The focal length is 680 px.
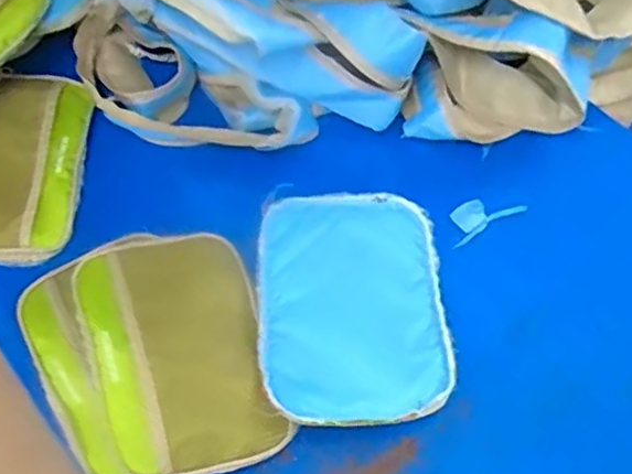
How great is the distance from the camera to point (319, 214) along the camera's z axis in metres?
0.580

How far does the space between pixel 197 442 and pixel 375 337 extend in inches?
6.13

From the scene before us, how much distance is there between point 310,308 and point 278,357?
2.04 inches

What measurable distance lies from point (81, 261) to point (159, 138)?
0.474ft

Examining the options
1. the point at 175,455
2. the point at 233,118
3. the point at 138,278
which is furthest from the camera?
the point at 233,118

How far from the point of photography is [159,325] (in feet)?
1.640

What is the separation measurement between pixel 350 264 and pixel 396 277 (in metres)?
0.039

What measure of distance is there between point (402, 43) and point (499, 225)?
17.4 cm

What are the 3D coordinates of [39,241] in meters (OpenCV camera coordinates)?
(-0.230, 0.004, 0.564)

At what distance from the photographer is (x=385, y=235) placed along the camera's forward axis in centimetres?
57.9

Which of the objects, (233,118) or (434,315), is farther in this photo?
(233,118)

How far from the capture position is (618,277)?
0.580 m

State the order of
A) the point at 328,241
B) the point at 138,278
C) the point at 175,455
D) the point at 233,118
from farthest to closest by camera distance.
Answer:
the point at 233,118 → the point at 328,241 → the point at 138,278 → the point at 175,455

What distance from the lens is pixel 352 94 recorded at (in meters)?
0.616

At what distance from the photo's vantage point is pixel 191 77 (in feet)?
2.102

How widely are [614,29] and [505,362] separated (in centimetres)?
31.3

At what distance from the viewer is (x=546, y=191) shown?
608 millimetres

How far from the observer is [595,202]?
23.75 inches

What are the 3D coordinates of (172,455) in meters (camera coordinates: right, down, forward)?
(-0.098, 0.150, 0.464)

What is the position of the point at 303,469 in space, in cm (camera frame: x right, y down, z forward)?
(-0.9, 16.8, 49.3)

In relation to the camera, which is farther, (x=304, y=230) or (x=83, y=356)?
(x=304, y=230)

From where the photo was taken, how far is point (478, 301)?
562mm

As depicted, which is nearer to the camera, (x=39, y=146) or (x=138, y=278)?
(x=138, y=278)
